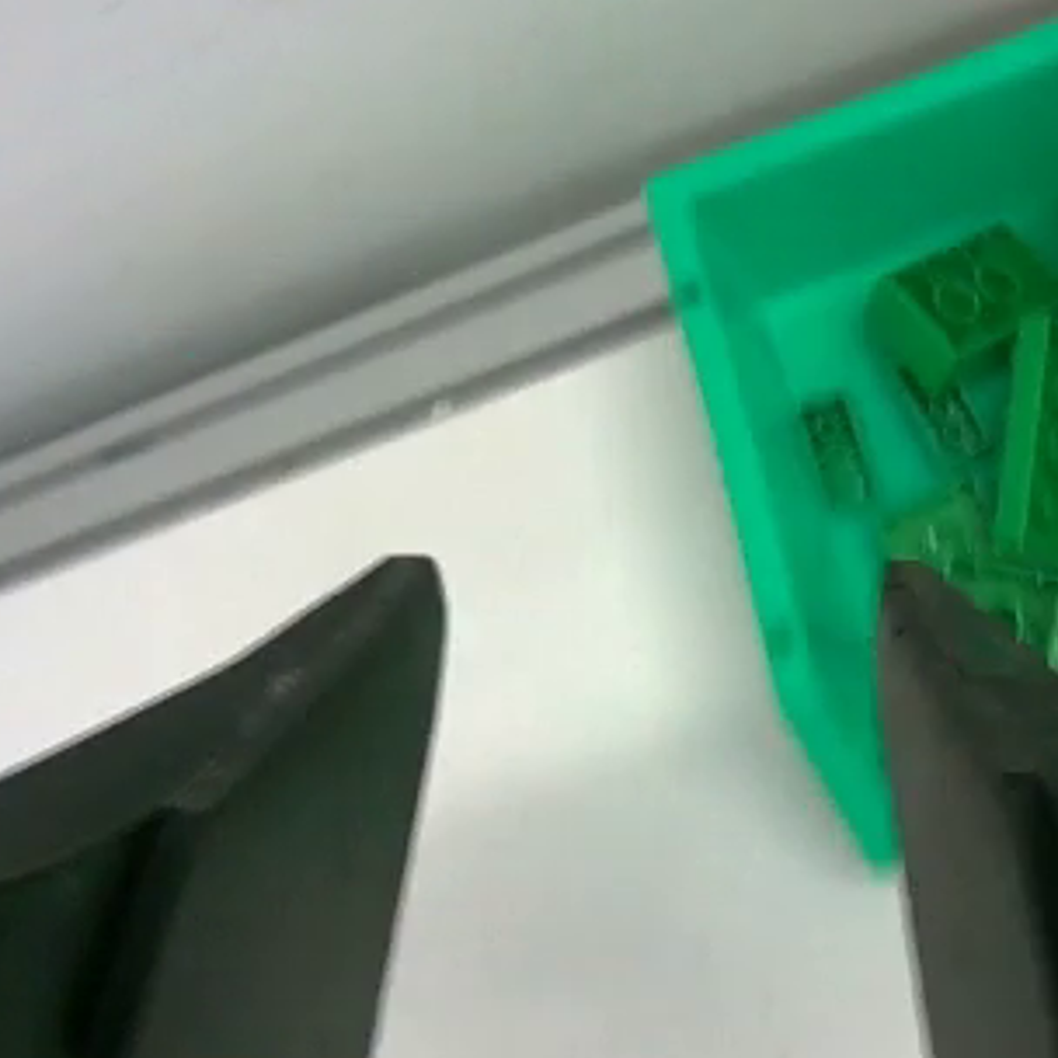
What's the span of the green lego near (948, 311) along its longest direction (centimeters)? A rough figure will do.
5
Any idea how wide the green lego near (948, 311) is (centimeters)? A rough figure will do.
3
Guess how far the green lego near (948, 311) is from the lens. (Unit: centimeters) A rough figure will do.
37
